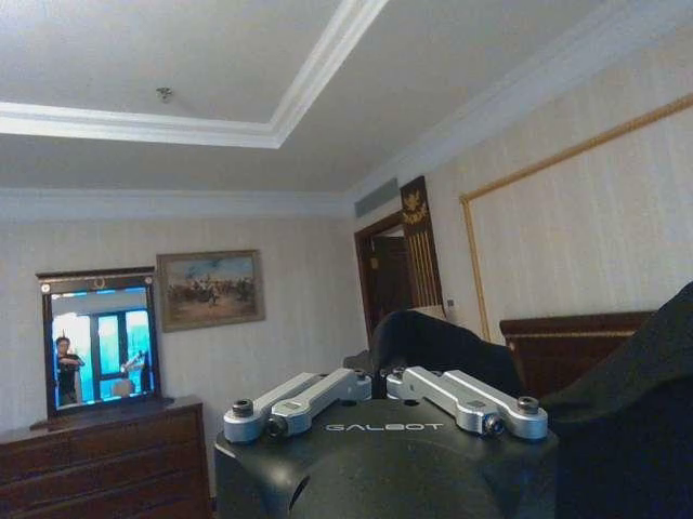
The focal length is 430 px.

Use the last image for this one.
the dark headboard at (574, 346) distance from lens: 2.04m
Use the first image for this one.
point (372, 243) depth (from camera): 3.97m
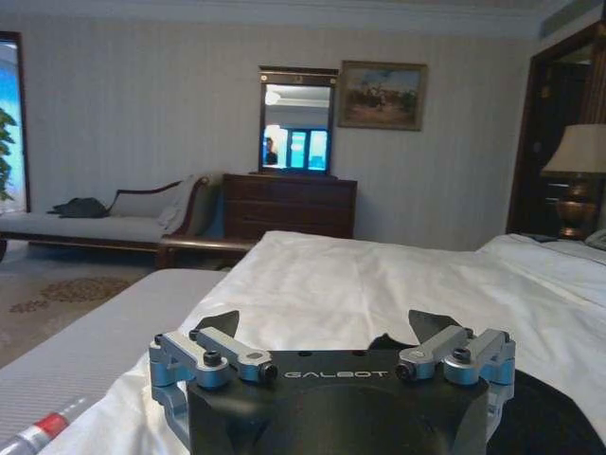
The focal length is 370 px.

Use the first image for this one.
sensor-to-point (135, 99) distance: 2.26m
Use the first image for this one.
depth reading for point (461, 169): 2.73m
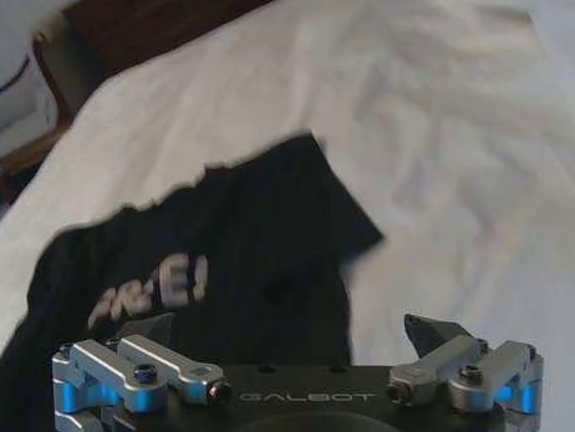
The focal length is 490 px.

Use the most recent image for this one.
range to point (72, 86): 3.00m
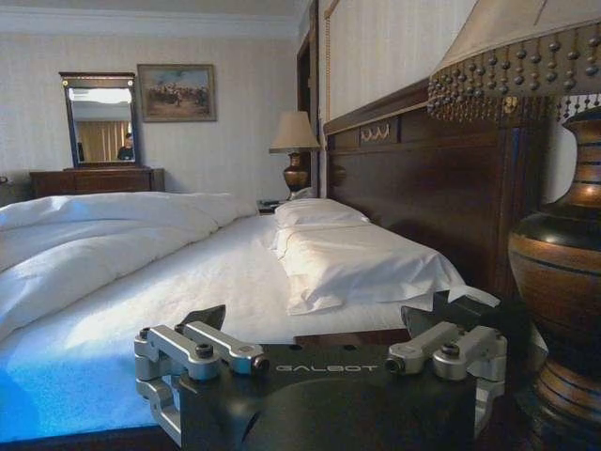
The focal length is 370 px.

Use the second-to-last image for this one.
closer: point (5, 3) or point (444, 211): Point (444, 211)
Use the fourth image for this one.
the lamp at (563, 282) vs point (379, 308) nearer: The lamp at (563, 282)
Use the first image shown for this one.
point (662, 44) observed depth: 1.68m
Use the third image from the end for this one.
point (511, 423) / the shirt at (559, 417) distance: 0.11m
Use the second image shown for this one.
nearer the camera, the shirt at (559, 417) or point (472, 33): The shirt at (559, 417)
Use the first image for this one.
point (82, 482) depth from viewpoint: 2.48m
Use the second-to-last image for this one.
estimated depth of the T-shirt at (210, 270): 0.55m
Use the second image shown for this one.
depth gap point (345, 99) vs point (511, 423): 3.09m
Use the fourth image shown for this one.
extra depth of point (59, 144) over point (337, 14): 1.55m
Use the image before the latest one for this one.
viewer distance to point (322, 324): 0.42m
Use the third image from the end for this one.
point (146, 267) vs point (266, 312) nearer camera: Point (266, 312)
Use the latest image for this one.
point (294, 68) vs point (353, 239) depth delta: 2.92m
